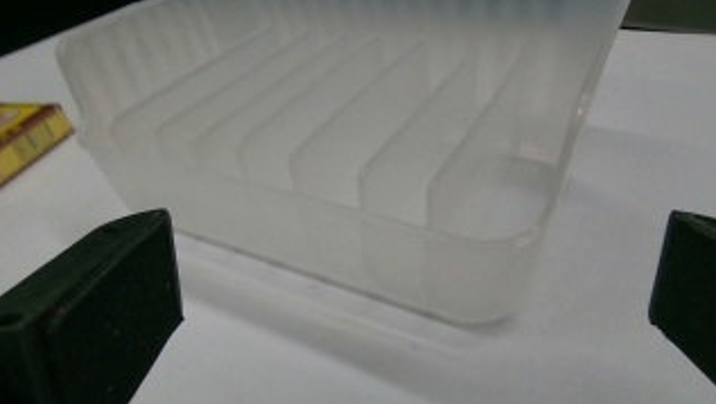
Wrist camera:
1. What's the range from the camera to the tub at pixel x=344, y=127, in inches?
Around 8.1 inches.
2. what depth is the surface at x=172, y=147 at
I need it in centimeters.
Around 21.9 centimeters.
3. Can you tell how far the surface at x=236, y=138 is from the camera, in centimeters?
Around 21.4 centimeters.
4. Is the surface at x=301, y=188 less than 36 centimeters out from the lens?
Yes.
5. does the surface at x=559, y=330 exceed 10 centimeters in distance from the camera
Yes.
